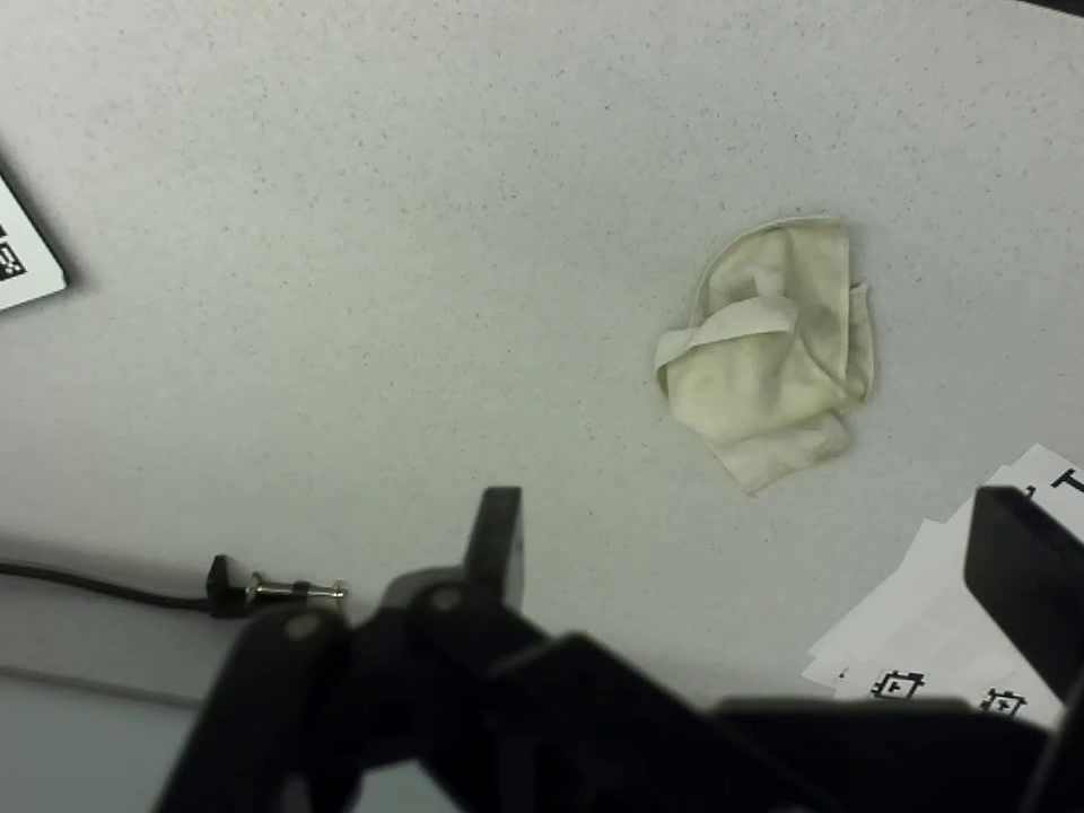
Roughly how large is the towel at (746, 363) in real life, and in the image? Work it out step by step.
Actual span ≈ 15.1 cm
Edge pixels: (668, 398), (867, 310)
Span in pixels = √((867 − 668)² + (398 − 310)²) = 218 px
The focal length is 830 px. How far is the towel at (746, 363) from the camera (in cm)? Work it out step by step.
Distance from the camera = focal length × actual span / span in pixels = 830 × 15.1 / 218 = 57.5 cm
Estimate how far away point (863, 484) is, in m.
0.664
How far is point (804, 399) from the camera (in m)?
0.554
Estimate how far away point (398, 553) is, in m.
0.726
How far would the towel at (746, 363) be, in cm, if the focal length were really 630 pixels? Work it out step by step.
Distance from the camera = focal length × actual span / span in pixels = 630 × 15.1 / 218 = 43.6 cm
